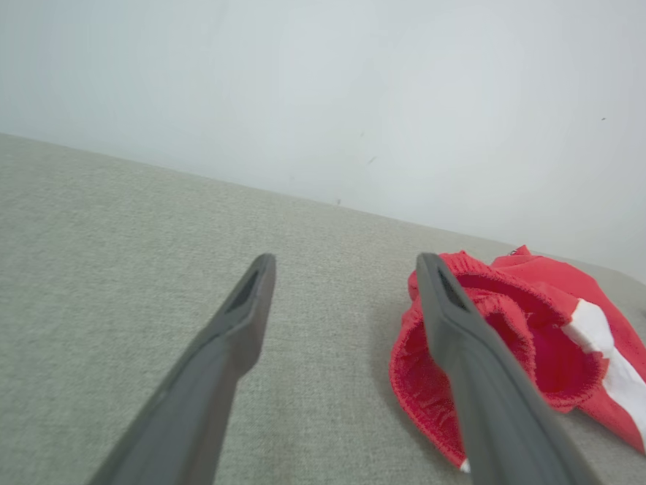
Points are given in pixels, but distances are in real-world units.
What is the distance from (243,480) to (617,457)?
240mm

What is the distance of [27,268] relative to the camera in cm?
20.1

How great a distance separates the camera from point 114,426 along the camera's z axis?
15.3 centimetres

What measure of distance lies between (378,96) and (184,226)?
1.238 feet

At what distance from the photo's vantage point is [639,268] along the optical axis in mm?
819

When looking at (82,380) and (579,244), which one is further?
(579,244)

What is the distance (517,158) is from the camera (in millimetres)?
608

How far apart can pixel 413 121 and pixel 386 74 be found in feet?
0.283

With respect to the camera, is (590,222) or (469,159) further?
(590,222)

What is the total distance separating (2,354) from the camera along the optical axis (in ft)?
0.530

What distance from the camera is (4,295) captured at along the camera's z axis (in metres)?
0.184

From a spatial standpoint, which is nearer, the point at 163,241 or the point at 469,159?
the point at 163,241

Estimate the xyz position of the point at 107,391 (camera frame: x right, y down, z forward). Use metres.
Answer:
(-0.096, 0.067, 0.163)

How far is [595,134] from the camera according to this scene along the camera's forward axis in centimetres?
59.7

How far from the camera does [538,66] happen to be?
0.521 metres

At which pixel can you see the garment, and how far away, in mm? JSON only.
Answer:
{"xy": [560, 342], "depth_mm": 178}

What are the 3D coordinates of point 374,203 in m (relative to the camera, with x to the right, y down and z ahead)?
(0.093, -0.069, 0.632)

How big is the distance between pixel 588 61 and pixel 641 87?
132 millimetres
